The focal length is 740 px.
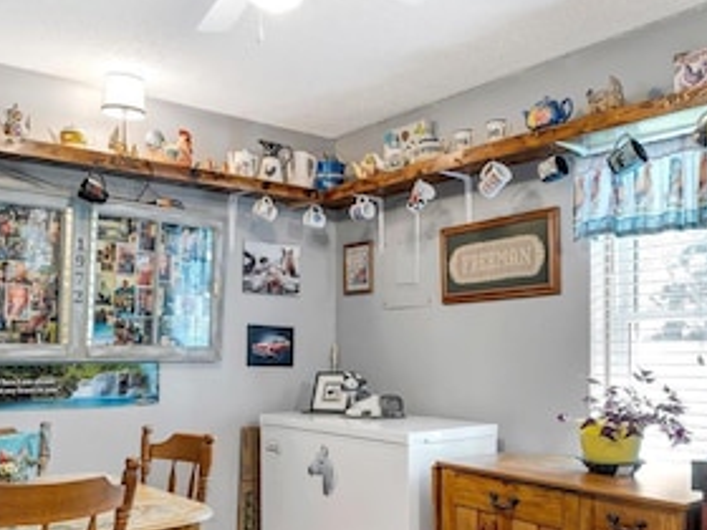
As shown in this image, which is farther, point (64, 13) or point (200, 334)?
point (200, 334)

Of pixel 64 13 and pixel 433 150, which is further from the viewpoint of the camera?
pixel 433 150

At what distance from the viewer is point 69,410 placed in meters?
3.55

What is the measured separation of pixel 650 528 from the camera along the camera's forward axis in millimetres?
2314

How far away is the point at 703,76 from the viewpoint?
110 inches

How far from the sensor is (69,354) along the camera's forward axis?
3558mm

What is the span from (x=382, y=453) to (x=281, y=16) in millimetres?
1863

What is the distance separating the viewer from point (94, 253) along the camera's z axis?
3705 mm

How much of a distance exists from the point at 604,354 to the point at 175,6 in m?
2.27

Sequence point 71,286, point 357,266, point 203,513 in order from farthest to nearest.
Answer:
1. point 357,266
2. point 71,286
3. point 203,513

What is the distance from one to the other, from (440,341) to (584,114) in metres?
1.35

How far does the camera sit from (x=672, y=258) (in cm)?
306

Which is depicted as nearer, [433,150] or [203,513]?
[203,513]

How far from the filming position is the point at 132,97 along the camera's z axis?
3491mm

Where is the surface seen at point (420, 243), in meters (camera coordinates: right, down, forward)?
(0.36, -0.10, 4.08)

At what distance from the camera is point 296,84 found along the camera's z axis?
381 cm

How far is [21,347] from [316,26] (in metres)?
1.97

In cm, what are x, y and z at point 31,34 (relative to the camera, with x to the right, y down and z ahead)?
(-136, -95, 323)

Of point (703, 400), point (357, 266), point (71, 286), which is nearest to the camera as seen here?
point (703, 400)

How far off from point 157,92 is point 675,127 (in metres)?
2.48

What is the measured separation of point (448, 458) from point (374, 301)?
4.27 feet

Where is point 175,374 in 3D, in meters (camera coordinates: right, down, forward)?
(-0.96, 0.60, 3.91)

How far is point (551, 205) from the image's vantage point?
346 centimetres
